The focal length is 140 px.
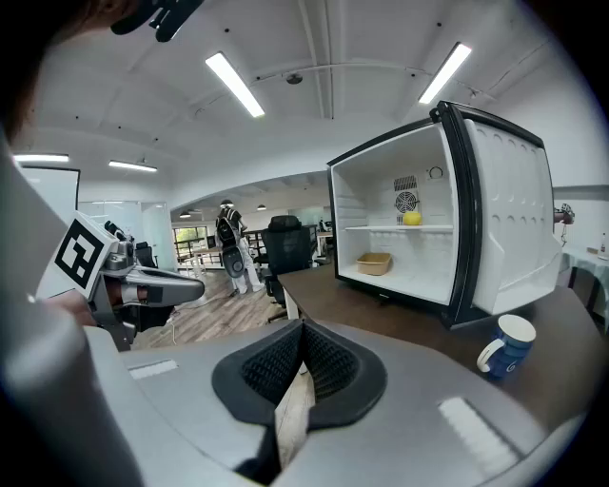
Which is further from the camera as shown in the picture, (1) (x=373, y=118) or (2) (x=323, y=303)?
(1) (x=373, y=118)

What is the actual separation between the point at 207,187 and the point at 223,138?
4.085 ft

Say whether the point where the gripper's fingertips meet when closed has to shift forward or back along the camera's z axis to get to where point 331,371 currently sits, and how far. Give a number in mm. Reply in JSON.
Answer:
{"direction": "back", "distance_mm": 32}

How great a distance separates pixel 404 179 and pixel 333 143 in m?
2.873

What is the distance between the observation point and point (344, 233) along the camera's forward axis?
54.7 cm

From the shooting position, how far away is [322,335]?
0.087 meters

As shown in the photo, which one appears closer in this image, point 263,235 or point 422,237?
point 422,237

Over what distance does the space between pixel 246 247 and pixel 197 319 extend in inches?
49.11

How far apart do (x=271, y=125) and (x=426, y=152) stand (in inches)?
133.11

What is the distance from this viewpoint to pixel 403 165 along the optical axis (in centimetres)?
43.1

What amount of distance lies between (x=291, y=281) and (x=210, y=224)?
4.907m

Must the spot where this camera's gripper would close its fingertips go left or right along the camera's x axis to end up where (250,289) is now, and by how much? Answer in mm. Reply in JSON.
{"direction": "left", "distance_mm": 958}

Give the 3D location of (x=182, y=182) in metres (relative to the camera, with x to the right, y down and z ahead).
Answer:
(-3.360, -1.695, 3.058)

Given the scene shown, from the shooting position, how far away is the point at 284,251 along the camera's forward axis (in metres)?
1.548

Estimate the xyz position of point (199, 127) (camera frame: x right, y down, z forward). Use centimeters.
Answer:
(-254.1, -279.9, 242.9)

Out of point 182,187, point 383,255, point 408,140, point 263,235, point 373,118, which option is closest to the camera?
point 408,140

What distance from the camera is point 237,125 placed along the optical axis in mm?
2516

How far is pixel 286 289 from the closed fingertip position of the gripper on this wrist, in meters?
0.507

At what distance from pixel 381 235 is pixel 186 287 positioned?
2.178 ft

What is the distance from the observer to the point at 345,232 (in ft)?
1.801

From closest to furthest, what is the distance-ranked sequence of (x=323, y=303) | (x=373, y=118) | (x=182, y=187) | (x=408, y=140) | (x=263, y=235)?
1. (x=408, y=140)
2. (x=323, y=303)
3. (x=263, y=235)
4. (x=373, y=118)
5. (x=182, y=187)

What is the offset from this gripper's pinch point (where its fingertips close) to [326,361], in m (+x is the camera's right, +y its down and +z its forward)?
(0.022, 0.026, -0.027)

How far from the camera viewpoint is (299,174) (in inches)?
111.38

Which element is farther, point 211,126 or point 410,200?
point 211,126

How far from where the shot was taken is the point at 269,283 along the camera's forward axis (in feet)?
4.240

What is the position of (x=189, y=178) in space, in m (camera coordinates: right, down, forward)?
(-3.035, -1.733, 3.009)

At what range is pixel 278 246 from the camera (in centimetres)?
152.4
